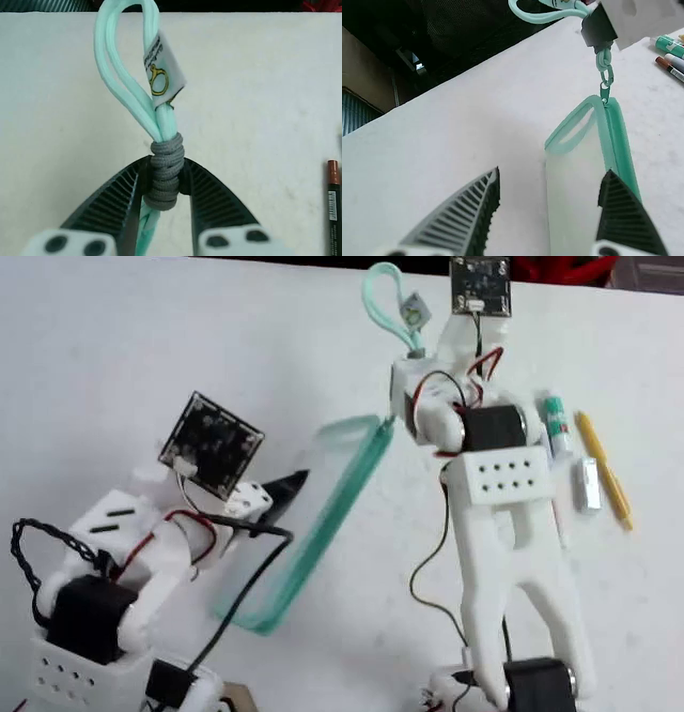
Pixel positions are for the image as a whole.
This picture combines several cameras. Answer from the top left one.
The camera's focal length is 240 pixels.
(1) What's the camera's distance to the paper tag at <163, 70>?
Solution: 11.6 centimetres.
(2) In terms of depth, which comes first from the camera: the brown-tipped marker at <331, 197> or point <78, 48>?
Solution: The brown-tipped marker at <331, 197>.
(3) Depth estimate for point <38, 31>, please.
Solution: 35.8 centimetres.
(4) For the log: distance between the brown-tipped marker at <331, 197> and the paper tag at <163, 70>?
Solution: 23.5 centimetres.
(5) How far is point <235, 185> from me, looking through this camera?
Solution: 26.3 centimetres.
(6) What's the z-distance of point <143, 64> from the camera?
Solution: 32.2 centimetres.
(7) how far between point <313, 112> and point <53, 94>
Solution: 32.6 centimetres.
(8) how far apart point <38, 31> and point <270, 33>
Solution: 33.1 centimetres.
